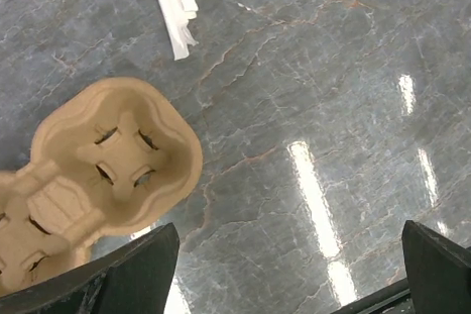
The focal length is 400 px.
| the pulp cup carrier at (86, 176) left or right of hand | left |
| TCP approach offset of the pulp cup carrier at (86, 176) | 12 cm |
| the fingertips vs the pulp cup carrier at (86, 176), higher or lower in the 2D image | lower |
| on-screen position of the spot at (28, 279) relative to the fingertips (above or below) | below |
